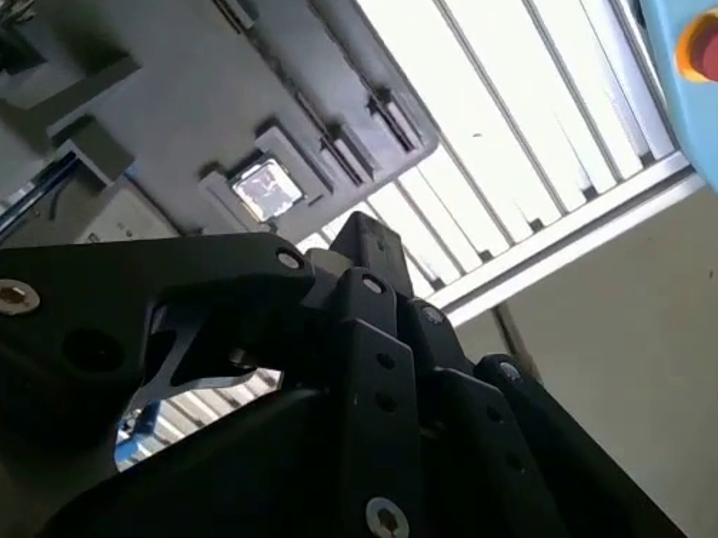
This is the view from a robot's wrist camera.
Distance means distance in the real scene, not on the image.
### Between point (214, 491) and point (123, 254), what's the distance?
Roughly 0.042 m

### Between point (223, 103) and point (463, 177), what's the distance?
Roughly 0.157 m

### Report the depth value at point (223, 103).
Roughly 0.330 m

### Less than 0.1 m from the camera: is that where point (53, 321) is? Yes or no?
Yes

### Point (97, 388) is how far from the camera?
Roughly 0.066 m

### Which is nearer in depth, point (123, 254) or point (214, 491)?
Point (214, 491)

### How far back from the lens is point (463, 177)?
Roughly 0.368 m

